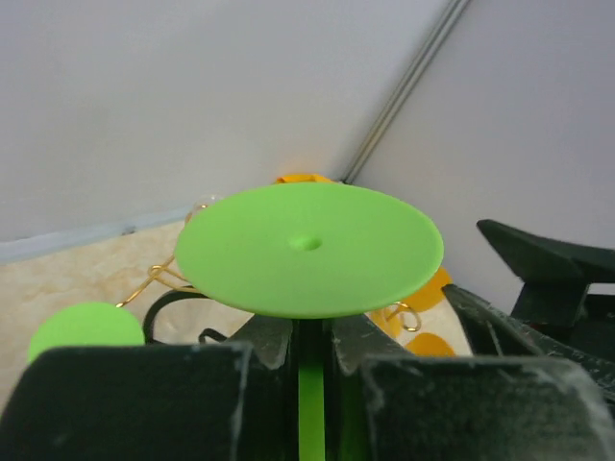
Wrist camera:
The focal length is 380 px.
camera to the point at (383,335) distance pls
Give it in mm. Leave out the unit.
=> 86
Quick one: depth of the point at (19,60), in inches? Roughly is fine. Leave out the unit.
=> 16
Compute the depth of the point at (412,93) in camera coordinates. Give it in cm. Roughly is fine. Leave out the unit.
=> 95
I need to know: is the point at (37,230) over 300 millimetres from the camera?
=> yes
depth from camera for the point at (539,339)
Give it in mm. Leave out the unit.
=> 239
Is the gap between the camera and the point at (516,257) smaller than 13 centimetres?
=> no
